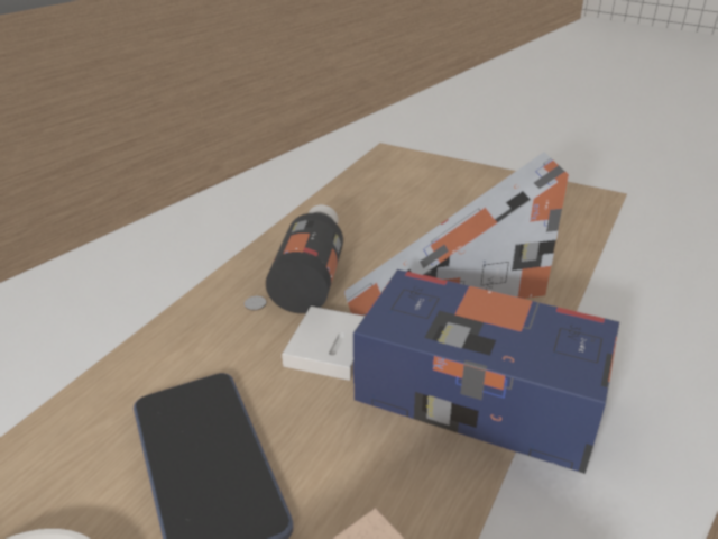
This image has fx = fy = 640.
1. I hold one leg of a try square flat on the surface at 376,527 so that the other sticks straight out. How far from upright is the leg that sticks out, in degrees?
Around 0 degrees
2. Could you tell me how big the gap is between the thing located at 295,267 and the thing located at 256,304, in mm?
Around 13 millimeters
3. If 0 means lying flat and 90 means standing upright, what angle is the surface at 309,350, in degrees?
Around 0 degrees
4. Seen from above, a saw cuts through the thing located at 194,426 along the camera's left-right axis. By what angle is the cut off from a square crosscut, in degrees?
Around 24 degrees
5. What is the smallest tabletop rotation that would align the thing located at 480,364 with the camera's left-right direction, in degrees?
Around 24 degrees
